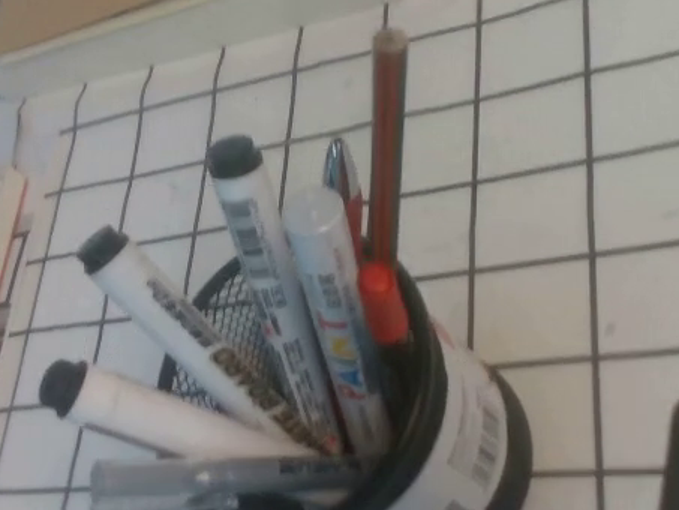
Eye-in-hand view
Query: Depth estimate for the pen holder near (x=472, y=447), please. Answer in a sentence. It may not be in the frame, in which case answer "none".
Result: The camera sees the pen holder near (x=472, y=447) at a depth of 10.5in.
